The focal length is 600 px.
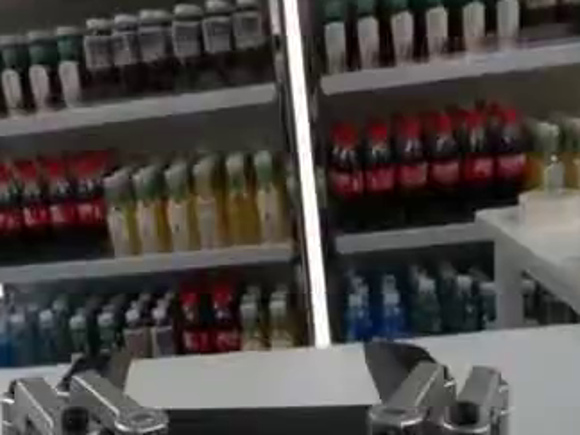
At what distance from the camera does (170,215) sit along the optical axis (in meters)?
1.372

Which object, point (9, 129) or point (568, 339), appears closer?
point (568, 339)

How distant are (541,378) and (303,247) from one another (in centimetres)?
75.6

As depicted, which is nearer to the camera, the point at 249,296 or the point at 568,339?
the point at 568,339

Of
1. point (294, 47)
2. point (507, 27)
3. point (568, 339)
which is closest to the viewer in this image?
point (568, 339)

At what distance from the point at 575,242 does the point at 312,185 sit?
49.3 centimetres

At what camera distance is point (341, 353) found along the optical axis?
0.599 m

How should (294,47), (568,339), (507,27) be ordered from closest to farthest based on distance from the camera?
(568,339)
(294,47)
(507,27)

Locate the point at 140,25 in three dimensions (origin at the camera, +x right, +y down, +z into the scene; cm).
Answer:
(-34.7, -44.2, 135.4)

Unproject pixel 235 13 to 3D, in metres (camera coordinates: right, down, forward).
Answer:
(-0.127, -0.462, 1.349)

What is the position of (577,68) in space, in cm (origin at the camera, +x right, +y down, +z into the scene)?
(73.9, -38.3, 161.1)

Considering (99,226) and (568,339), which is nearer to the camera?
(568,339)

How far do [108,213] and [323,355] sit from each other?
0.928 m

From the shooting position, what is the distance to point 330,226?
1.283 metres

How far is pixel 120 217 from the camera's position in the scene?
54.30 inches

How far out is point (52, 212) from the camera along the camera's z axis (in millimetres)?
1378

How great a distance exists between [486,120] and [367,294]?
0.477 meters

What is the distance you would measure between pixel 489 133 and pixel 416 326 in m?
0.457

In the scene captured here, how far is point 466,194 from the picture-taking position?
136.4cm

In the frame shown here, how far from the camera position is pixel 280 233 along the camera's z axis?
1369 mm

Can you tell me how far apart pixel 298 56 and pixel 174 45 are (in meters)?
0.344

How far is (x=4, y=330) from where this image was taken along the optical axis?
143.3 centimetres

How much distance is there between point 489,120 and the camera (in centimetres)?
137.9
